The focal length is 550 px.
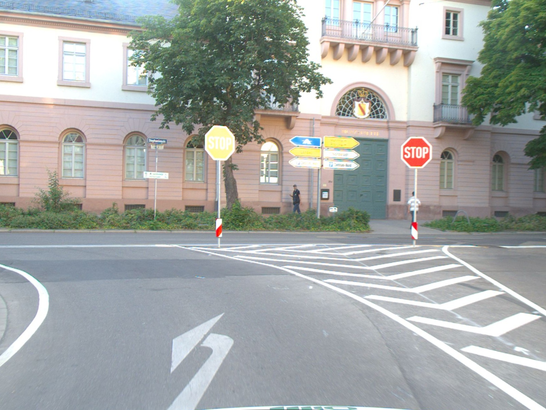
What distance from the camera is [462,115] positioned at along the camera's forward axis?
3275cm

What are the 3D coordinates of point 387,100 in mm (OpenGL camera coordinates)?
(6685, 5799, -32020)

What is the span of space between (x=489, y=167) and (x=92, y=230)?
23.5m

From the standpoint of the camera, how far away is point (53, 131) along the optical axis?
1086 inches

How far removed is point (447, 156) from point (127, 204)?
18791 millimetres

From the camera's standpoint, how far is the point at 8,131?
1238 inches

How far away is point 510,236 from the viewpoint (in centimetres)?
2254

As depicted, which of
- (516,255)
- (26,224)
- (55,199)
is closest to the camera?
(516,255)

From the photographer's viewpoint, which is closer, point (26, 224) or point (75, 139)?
point (26, 224)

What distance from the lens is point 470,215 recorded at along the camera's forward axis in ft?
90.0

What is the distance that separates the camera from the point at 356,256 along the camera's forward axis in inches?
535

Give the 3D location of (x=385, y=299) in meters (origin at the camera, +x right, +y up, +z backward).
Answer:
(1.66, -1.33, -8.11)

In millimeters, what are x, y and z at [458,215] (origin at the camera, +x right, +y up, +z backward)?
(9373, -478, -27707)

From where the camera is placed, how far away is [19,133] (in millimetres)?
27474

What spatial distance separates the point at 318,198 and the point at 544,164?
1213cm

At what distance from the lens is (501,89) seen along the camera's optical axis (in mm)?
26688

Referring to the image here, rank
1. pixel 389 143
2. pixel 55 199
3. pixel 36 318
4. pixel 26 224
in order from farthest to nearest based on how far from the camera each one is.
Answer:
pixel 389 143
pixel 55 199
pixel 26 224
pixel 36 318

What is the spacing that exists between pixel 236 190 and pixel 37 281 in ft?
49.7

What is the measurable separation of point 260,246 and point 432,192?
64.3 feet

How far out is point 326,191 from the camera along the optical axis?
3095 centimetres

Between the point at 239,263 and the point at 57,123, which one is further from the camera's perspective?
the point at 57,123

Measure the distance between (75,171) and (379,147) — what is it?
1688 centimetres
